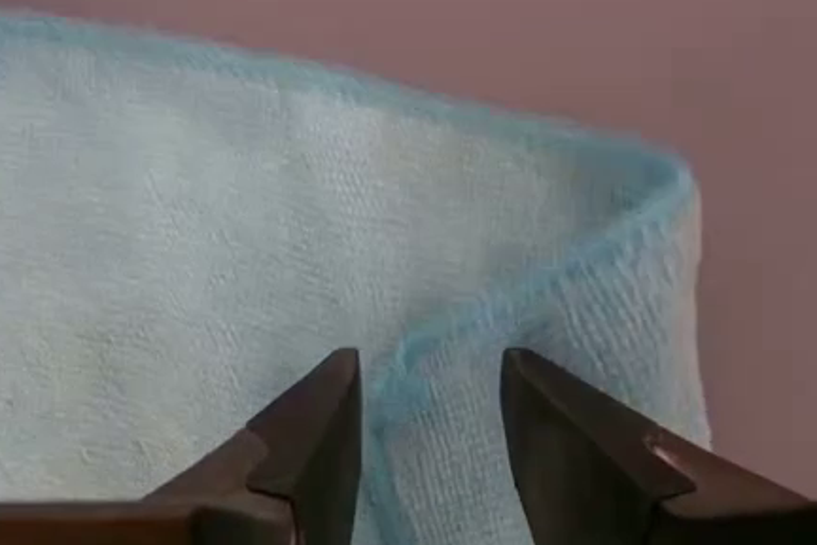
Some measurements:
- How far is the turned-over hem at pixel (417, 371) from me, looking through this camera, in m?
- about 0.12 m
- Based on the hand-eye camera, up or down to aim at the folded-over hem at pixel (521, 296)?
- up
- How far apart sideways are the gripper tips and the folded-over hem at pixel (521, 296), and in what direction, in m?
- right by 0.02 m
